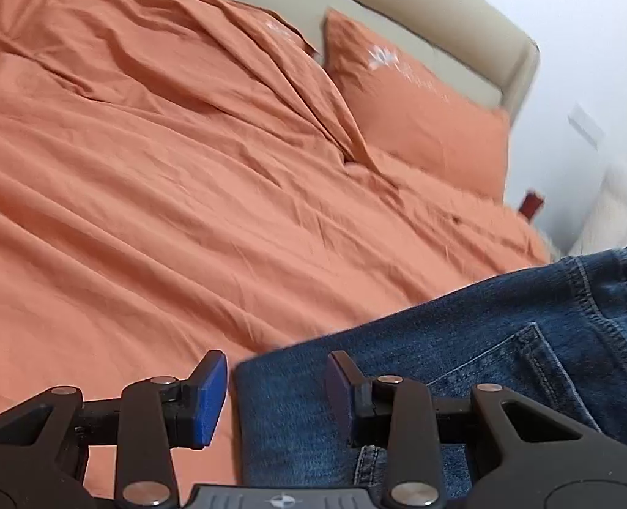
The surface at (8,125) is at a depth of 38.3 centimetres.
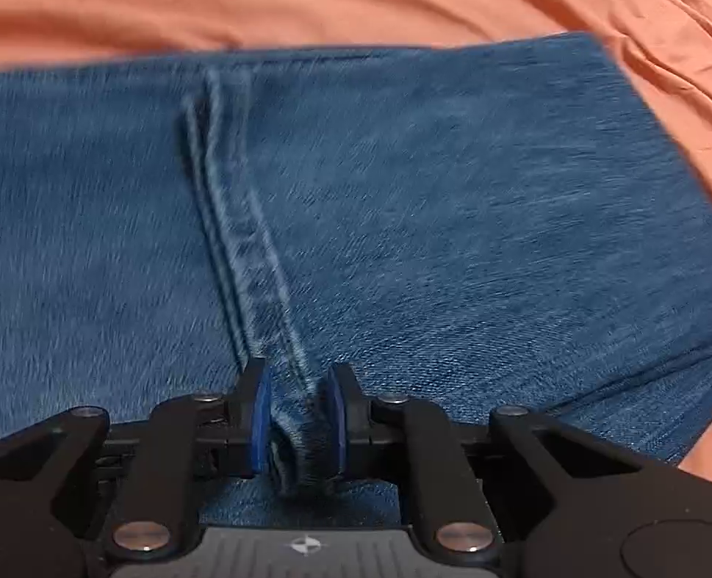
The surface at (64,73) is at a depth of 18.2 centimetres.
